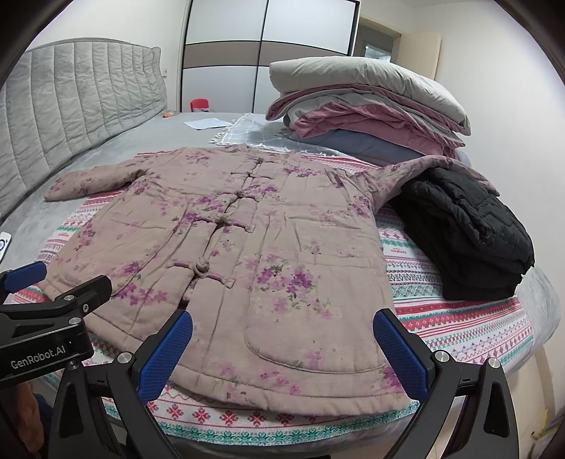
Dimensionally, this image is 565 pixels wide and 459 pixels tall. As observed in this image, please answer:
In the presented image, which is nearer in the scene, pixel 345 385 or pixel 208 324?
pixel 345 385

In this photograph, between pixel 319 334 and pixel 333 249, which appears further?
pixel 333 249

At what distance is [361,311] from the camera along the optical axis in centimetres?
24.7

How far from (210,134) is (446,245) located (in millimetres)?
970

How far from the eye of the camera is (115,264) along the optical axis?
231mm

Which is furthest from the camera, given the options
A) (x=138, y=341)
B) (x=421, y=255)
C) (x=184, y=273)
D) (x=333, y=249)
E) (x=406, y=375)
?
(x=421, y=255)

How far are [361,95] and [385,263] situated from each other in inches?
26.98

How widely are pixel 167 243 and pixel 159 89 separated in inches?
61.35

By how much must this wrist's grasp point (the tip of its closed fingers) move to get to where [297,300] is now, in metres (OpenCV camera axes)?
(0.014, 0.029, 0.123)

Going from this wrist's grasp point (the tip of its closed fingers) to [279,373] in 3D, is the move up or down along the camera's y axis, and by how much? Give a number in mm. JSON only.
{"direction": "down", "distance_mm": 86}

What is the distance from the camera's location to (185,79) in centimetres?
154.2

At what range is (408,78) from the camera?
0.550 m

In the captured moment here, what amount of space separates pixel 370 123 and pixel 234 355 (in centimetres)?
86.6

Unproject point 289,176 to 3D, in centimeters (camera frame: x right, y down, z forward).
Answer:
(1.1, -16.8, 50.8)

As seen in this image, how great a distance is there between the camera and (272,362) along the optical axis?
19.1cm

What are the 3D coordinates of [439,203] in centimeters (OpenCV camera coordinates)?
(28.8, -7.9, 32.1)

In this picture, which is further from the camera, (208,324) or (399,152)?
(399,152)

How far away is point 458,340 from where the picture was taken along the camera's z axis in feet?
0.800

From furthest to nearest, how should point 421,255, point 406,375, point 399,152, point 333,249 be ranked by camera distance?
point 399,152 > point 421,255 > point 333,249 > point 406,375

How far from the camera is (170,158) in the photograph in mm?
523

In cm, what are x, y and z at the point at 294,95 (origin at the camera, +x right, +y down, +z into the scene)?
(3.9, -58.2, 69.5)

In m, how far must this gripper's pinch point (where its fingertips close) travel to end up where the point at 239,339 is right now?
0.108

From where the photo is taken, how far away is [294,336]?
0.215 metres

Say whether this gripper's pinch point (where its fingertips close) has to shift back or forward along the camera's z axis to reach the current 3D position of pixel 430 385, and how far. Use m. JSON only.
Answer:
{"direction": "back", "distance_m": 0.077}

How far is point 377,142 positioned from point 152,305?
2.934 ft

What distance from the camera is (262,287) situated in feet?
0.857

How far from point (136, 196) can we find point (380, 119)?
2.733 ft
